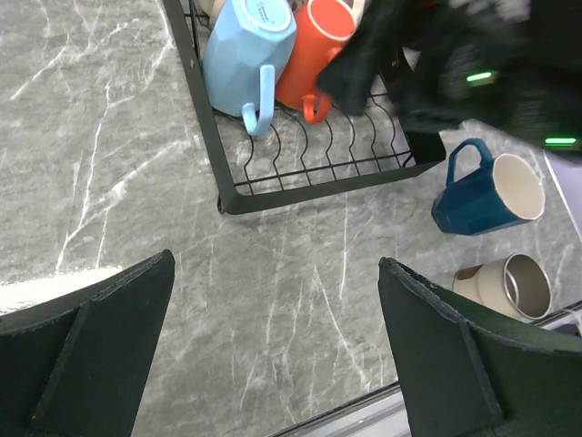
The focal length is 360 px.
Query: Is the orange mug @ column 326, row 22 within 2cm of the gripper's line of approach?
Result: No.
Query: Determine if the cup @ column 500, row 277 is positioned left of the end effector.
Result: No.
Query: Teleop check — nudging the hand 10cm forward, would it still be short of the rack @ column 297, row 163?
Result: Yes.
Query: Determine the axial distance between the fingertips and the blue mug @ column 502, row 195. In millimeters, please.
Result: 194mm.
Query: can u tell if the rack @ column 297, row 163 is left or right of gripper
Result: Right.
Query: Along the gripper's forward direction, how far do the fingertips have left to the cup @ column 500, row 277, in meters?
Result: 0.130m.
